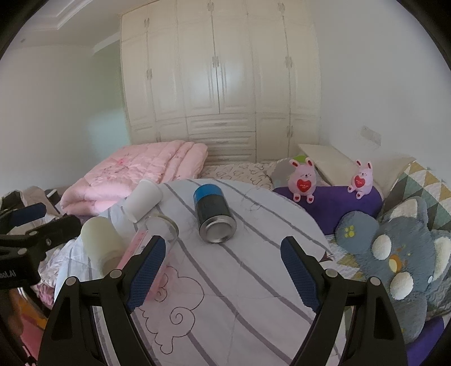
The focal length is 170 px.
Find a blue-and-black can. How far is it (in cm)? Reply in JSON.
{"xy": [216, 221], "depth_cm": 27.4}
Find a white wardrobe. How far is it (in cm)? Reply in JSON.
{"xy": [226, 75], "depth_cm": 157.0}
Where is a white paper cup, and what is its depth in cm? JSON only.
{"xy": [144, 197], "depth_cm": 36.4}
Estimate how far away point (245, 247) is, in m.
0.29
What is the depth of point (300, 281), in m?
0.08
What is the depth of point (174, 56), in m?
1.46
